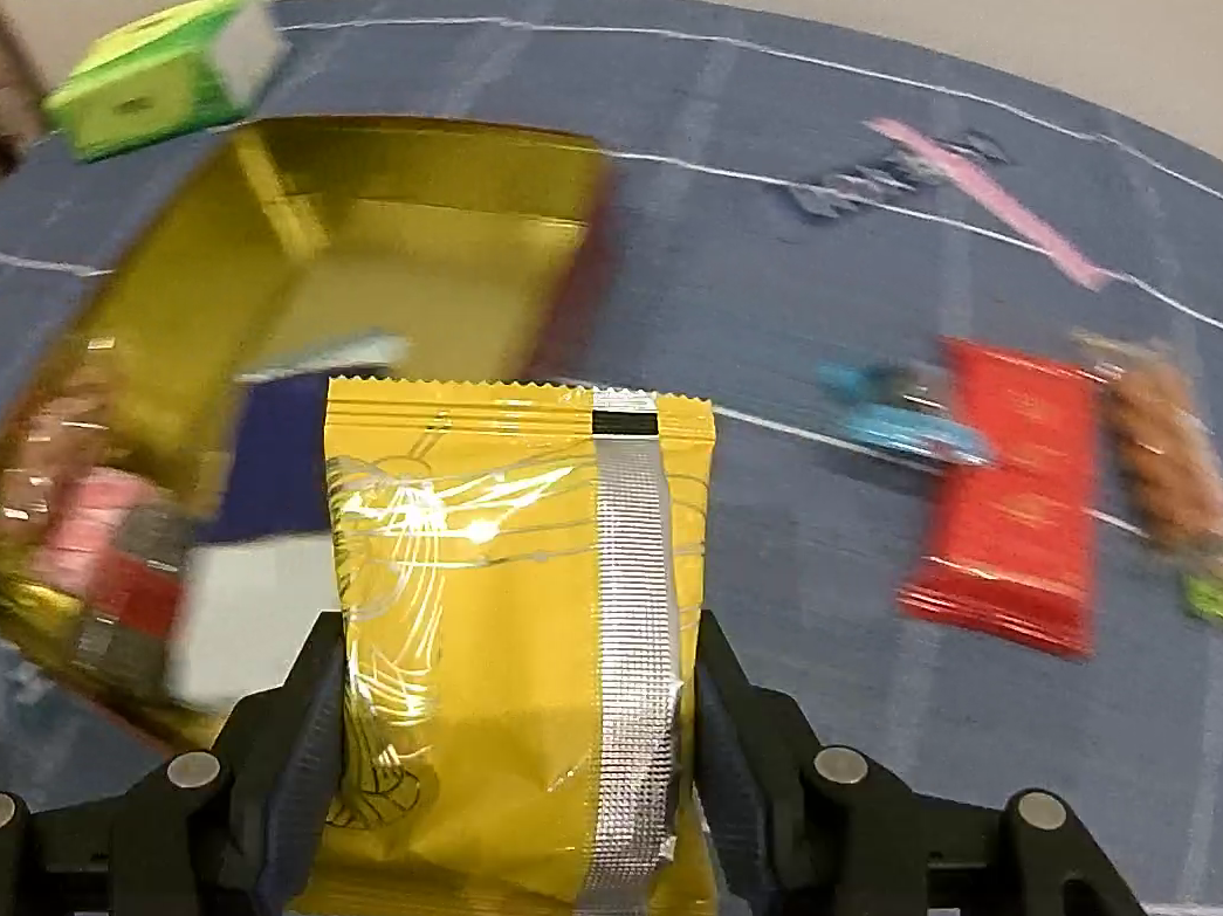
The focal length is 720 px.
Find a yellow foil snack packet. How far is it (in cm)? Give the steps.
Location: (521, 538)
Edges: (347, 648), (693, 663)
Size in the image = √((693 - 347)² + (663 - 648)²) = 346 px
True size ≈ 5.3 cm
Distance = focal length × true size / size in the image = 720 × 5.3 / 346 = 11.0 cm
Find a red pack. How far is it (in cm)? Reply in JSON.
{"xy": [1009, 544], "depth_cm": 17.5}
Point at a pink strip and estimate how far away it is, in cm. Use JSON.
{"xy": [957, 169], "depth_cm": 27.3}
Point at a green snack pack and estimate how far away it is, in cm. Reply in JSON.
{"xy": [197, 63], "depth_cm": 34.3}
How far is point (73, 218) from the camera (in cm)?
36.7
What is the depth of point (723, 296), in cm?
25.5
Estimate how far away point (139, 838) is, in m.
0.06
